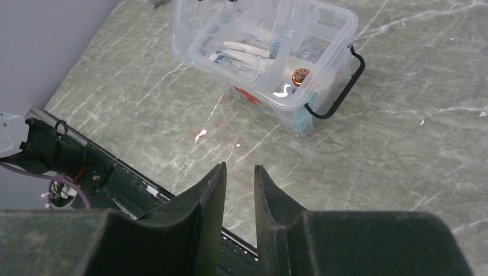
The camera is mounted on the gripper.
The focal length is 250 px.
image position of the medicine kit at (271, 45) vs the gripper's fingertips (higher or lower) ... higher
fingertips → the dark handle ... 22.8cm
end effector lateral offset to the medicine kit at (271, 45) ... 3.7cm right
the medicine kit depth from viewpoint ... 34.5cm
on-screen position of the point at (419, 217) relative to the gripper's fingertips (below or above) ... below
